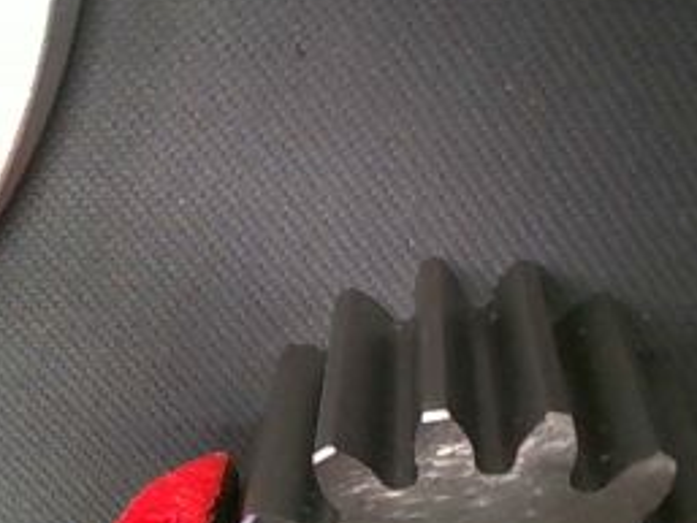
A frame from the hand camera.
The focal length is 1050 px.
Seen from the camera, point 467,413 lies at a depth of 0.079 metres.
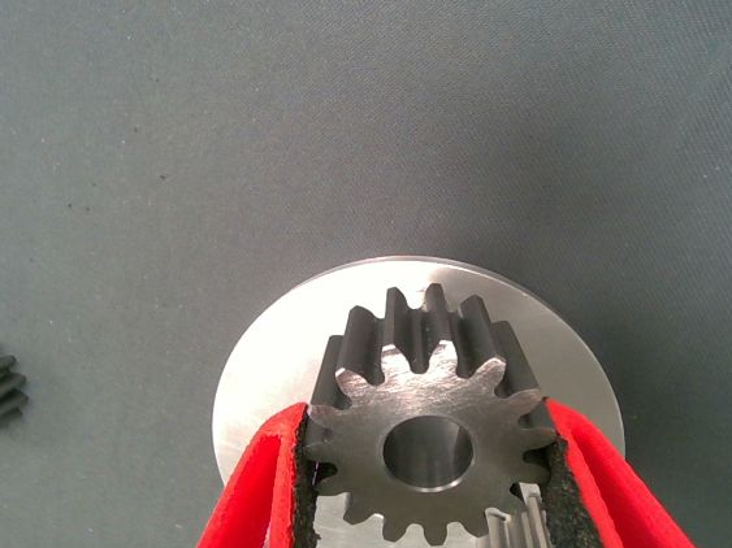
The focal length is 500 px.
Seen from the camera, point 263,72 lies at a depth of 0.144 metres.
